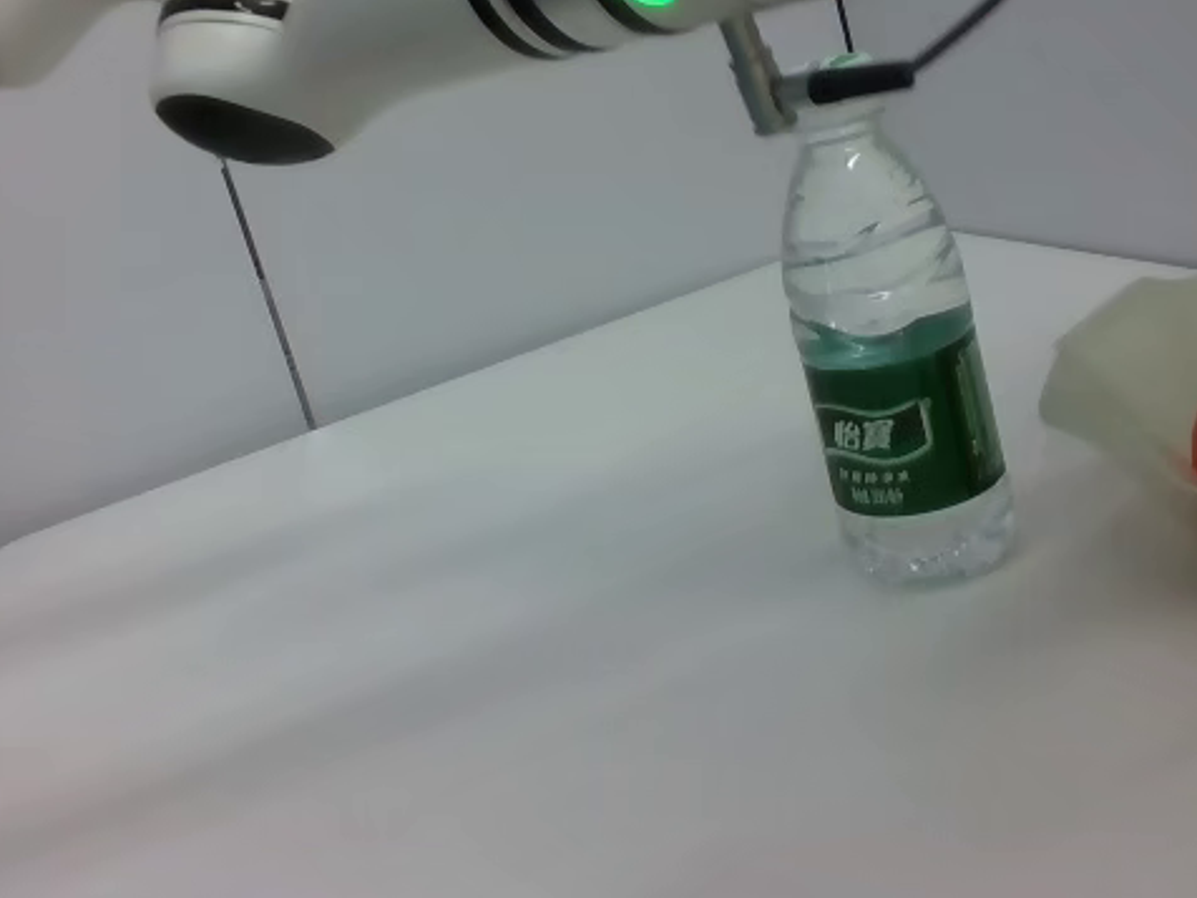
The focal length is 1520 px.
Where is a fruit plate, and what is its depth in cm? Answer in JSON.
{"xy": [1137, 368], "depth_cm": 55.5}
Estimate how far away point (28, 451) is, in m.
0.873
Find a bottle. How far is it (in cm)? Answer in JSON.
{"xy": [873, 280], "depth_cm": 49.1}
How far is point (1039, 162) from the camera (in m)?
0.871
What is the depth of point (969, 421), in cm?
50.6
